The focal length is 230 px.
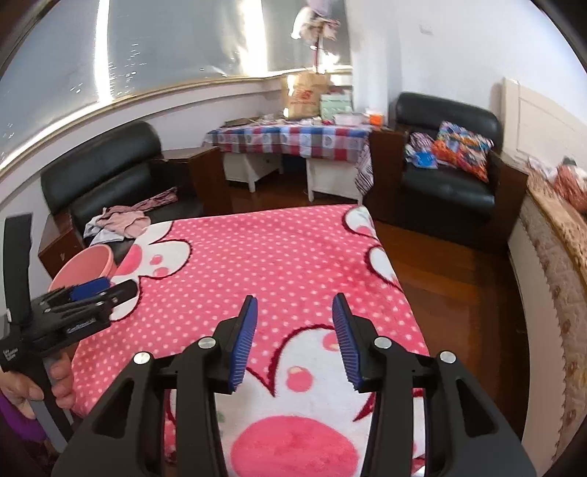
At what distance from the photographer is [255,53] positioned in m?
1.64

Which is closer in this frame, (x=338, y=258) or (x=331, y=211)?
(x=338, y=258)

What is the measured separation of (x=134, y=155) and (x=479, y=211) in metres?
1.88

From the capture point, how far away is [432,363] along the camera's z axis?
65 millimetres

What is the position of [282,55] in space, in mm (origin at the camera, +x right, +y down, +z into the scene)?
(-114, -1773, 1610)

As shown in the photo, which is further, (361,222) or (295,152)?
(295,152)

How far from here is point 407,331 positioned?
230mm

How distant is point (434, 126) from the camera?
1152 millimetres

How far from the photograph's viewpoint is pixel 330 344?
0.24 meters

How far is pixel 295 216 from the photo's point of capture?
0.44 meters

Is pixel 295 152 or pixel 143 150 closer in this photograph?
pixel 143 150

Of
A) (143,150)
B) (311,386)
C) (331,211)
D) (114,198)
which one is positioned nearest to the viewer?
(311,386)

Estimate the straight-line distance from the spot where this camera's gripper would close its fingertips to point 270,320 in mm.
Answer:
165

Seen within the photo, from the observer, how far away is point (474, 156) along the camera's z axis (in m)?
0.89

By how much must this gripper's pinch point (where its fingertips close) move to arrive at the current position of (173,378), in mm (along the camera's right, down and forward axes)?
(-42, 10, -71)

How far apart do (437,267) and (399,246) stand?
0.775 feet

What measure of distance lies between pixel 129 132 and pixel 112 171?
0.27 metres

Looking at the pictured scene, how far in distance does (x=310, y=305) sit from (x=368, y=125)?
4.278 ft

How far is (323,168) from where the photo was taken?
4.515 ft

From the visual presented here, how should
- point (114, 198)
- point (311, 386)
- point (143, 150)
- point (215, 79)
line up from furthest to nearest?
point (215, 79), point (143, 150), point (114, 198), point (311, 386)

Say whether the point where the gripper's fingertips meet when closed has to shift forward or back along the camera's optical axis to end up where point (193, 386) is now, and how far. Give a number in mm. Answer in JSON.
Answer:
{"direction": "back", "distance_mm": 77}

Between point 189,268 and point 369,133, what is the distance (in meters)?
1.03

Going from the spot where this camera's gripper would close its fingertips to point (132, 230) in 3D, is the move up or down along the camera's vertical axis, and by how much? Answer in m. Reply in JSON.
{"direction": "up", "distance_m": 0.079}

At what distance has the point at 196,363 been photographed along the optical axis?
6.3 cm

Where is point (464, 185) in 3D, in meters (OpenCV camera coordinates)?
(0.854, -0.281, 0.875)

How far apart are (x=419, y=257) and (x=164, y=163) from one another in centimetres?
136.2

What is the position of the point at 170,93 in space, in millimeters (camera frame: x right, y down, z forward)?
(-874, -1050, 1159)
